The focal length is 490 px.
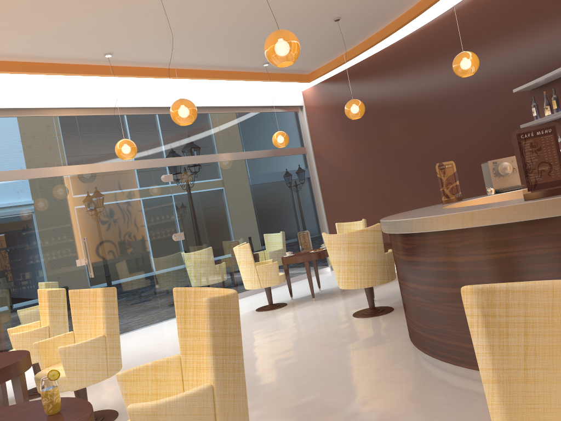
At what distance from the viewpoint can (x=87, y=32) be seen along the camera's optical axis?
6031 mm

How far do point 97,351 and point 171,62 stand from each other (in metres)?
5.27

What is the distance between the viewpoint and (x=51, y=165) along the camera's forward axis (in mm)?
7072

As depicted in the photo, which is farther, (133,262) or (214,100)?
(214,100)

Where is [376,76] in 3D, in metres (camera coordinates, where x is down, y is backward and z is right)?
(-2.36, -8.57, 1.70)

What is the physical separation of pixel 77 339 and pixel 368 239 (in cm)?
301

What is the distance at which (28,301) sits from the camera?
262 inches

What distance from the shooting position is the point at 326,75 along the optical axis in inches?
378

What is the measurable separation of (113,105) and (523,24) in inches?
232

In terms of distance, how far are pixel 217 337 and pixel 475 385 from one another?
194 cm

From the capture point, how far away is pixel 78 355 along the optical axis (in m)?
3.47

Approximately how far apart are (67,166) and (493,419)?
23.5ft

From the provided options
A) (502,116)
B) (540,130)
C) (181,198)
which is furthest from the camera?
(181,198)

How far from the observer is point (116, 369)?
3706 mm

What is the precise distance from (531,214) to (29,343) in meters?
4.48

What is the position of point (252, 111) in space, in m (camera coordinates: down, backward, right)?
(-1.93, -9.42, -0.54)

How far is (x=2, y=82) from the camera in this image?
674 cm

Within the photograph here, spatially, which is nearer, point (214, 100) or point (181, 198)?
point (181, 198)

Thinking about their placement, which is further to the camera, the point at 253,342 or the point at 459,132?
the point at 459,132

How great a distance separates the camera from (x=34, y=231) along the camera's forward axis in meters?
6.82

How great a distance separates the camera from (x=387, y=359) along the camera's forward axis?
3.90m

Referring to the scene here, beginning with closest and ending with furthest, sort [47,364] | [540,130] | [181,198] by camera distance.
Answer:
[540,130] < [47,364] < [181,198]

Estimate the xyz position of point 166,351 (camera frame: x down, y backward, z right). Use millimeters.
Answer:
(1653, -5714, -1343)
